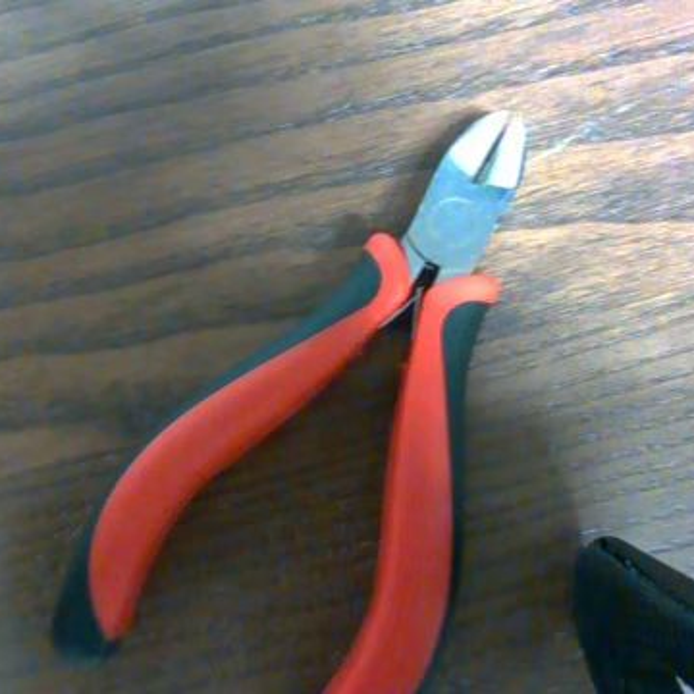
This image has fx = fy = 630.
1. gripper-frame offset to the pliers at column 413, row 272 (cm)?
right 2.3 cm / up 3.8 cm / forward 2.6 cm
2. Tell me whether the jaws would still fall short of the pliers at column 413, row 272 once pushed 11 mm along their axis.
yes
